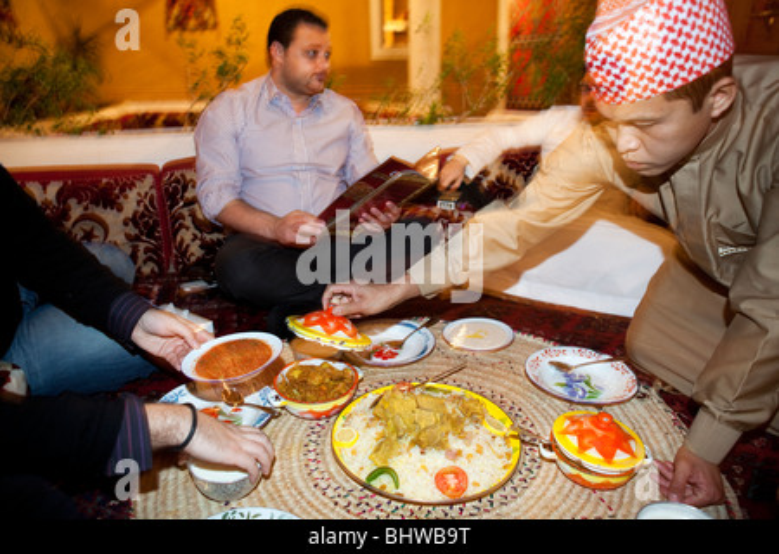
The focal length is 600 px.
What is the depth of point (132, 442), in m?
0.916
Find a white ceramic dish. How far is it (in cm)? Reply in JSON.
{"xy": [582, 378], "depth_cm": 128.9}
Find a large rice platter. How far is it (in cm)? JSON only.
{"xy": [426, 444], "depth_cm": 105.3}
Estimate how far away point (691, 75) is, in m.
1.083
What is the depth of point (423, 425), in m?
1.053
